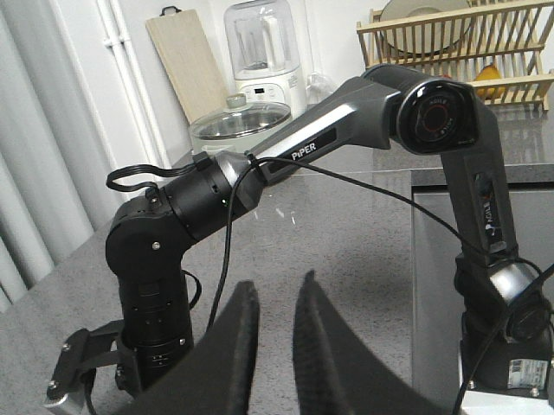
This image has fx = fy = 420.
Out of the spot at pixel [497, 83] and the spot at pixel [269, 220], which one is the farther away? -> spot at pixel [497, 83]
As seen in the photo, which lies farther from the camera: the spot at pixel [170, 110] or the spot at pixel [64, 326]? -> spot at pixel [170, 110]
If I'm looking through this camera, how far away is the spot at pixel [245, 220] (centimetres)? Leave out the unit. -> 81.0
